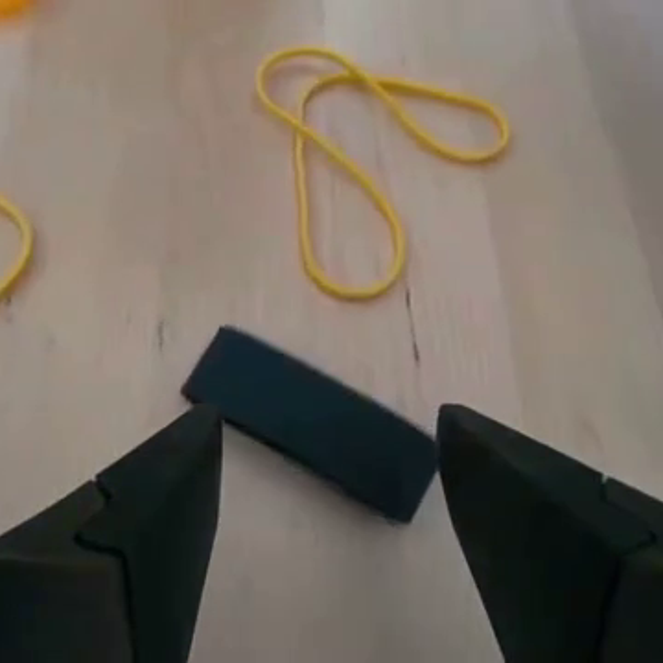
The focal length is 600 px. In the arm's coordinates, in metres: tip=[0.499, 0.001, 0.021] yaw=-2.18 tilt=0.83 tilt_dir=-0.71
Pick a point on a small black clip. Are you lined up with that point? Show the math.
Small black clip: at (312, 428)
Going straight down, the gripper lands at: (317, 464)
Gap right in the picture: about -0.001 m
Gap up in the picture: about 0.008 m
Picture right, in the arm's axes = (cos(yaw), sin(yaw)) = (cos(-2.18), sin(-2.18)) = (-0.572, -0.820)
Picture up, in the arm's axes = (-sin(yaw), cos(yaw)) = (0.820, -0.572)
Move = gap right * picture right + gap up * picture up = -0.001 * (-0.572, -0.820) + 0.008 * (0.820, -0.572) = (0.007, -0.004) m
New position = tip + move = (0.499, 0.001) + (0.007, -0.004) = (0.506, -0.003) m
Length of the move = sqrt(0.007^2 + (-0.004)^2) = 0.008 m
Lined up (within 0.02 m)? 0.008 < 0.02, so yes
